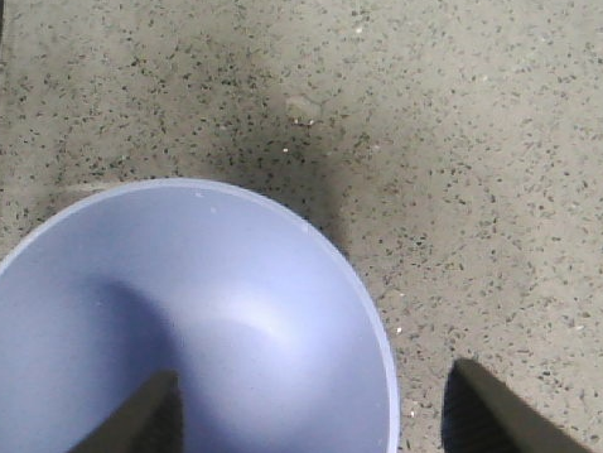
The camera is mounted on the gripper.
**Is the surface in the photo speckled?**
Yes, it has dark specks.

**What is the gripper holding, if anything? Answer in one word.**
Nothing

**Depth order question: does pixel column 549, row 82 come after pixel column 56, row 438 going away from the camera? Yes or no?**
Yes

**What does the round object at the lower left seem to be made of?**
It seems to be made of smooth plastic.

